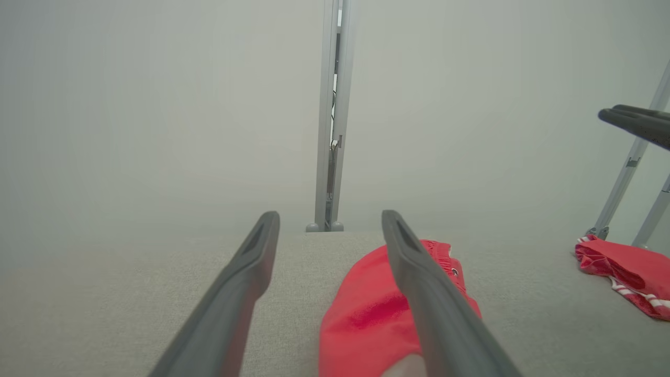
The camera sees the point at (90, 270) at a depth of 0.334 metres.
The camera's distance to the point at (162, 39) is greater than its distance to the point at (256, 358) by 0.306 metres.
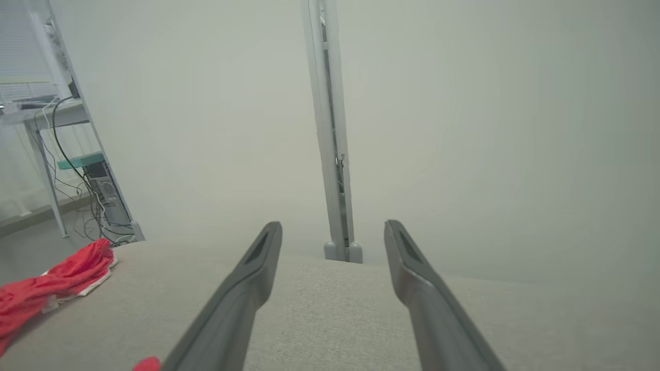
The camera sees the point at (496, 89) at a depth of 0.471 metres.
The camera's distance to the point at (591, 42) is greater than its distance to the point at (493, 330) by 0.109 metres.
